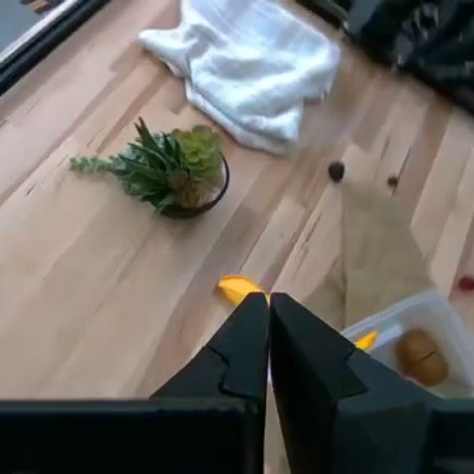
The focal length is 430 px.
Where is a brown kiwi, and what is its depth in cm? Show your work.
Pixel: (421, 361)
Edges: (405, 332), (433, 384)
Span in the image = sqrt((433 - 405)^2 + (384 - 332)^2) = 59 px
Real span: about 6.4 cm
Depth = focal length * real span / span in the image = 430 * 6.4 / 59 = 46.6 cm
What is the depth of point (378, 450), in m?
0.046
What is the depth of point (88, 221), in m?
0.493
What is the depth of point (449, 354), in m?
0.507
